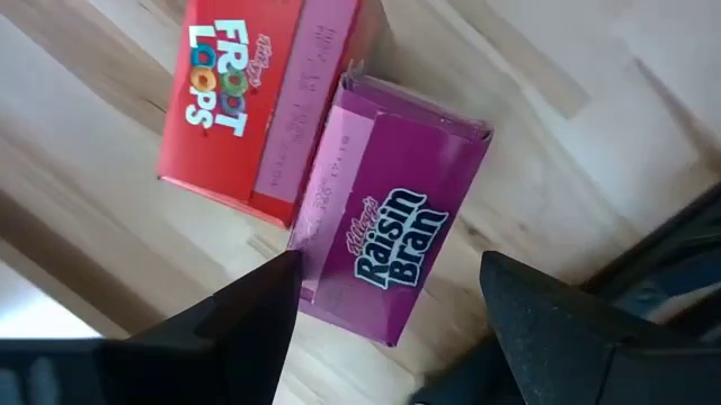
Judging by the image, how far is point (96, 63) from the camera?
22.8cm

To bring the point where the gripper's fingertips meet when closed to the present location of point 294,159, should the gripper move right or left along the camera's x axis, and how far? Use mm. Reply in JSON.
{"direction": "left", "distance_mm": 28}

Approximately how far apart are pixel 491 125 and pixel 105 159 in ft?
0.827

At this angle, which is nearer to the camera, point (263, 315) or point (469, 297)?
point (263, 315)

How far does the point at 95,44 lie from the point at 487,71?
9.35 inches

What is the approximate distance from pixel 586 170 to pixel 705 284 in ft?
0.276

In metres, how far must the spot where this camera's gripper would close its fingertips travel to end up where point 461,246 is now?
0.130

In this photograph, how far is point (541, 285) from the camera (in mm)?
81

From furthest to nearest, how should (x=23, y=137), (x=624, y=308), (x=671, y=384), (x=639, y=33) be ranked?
(x=23, y=137), (x=624, y=308), (x=639, y=33), (x=671, y=384)

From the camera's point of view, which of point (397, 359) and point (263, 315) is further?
point (397, 359)

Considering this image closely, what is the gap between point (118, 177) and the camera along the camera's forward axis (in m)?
0.249

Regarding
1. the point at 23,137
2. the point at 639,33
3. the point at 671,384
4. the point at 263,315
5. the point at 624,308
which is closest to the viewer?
the point at 671,384

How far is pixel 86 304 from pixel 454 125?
0.900 feet

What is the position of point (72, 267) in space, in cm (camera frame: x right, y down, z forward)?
(-22.2, 4.7, 27.6)

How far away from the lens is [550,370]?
7.4 centimetres

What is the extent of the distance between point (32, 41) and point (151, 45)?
3.23 inches

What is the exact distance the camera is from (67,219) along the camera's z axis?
264 mm

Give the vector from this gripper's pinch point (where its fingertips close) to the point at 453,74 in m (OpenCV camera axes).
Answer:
(0.040, -0.091, 0.092)

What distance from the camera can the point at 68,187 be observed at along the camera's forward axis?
0.256 metres

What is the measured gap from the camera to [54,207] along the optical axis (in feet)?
0.860

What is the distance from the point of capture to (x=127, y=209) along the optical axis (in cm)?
25.5

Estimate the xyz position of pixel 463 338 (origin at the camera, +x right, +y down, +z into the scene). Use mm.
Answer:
(68, 90, 247)

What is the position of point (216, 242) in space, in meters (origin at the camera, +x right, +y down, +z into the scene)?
(-0.101, 0.026, 0.252)

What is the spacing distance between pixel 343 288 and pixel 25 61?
0.906 feet

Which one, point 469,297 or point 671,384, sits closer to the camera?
point 671,384

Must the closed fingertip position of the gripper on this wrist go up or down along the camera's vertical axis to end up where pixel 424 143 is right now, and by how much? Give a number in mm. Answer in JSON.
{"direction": "up", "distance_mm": 34}

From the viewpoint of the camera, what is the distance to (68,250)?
10.69 inches
